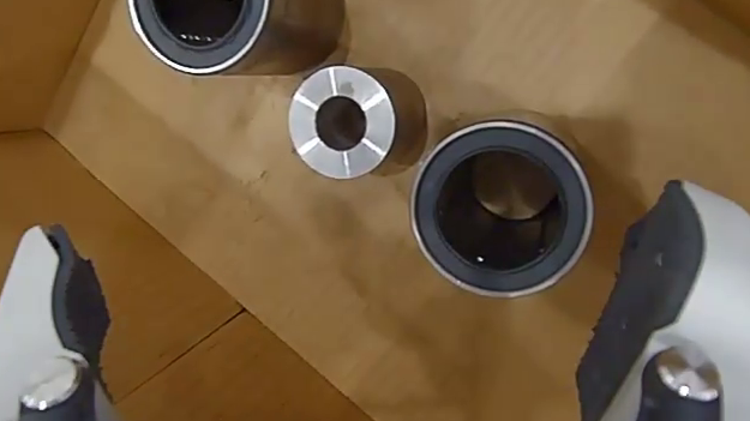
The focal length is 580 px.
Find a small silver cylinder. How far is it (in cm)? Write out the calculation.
Location: (352, 119)
Opposite edges: (357, 67), (357, 176)
Size in pixels = 176 − 67 = 109 px
Real size ≈ 3.6 cm
Distance = focal length × real size ÷ size in pixels = 580 × 3.6 ÷ 109 = 19.2 cm
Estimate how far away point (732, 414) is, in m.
0.076
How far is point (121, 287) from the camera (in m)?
0.238
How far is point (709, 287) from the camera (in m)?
0.081
